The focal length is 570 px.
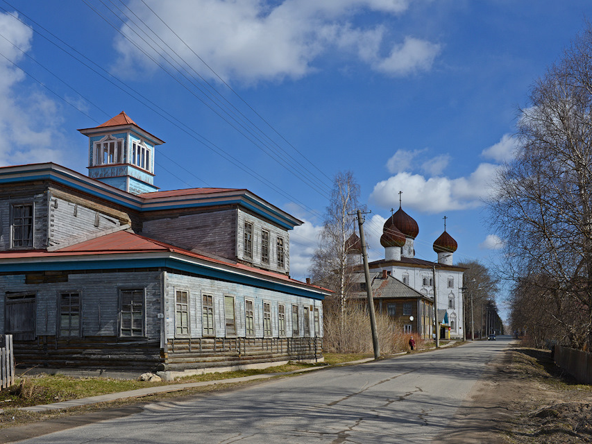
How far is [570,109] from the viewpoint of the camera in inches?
827

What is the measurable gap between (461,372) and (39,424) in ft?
51.3

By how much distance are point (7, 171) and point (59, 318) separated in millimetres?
6279

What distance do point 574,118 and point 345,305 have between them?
27.7 meters

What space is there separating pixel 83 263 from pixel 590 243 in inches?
693

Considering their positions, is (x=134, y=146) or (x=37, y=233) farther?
(x=134, y=146)

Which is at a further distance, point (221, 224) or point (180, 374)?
point (221, 224)

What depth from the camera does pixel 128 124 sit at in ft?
102

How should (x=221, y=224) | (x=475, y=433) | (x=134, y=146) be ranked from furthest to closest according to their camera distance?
(x=134, y=146), (x=221, y=224), (x=475, y=433)

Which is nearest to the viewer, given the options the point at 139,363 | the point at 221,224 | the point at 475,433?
the point at 475,433

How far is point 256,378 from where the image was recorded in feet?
65.8

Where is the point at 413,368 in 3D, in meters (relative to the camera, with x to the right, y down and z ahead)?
(4.79, 5.93, 23.15)

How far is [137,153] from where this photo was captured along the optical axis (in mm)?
32067

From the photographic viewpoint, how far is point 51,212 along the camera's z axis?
853 inches

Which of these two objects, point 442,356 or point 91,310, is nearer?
point 91,310

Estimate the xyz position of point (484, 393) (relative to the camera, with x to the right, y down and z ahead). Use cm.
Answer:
(516, 469, 1558)

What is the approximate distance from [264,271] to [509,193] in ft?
37.9

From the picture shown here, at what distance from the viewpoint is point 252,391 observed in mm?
15044

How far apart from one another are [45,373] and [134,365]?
3.19 metres

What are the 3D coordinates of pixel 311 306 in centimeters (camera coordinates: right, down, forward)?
(88, 487, 3277)

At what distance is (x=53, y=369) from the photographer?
19.9m

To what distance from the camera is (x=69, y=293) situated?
2009 cm

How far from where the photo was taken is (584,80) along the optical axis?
66.5ft
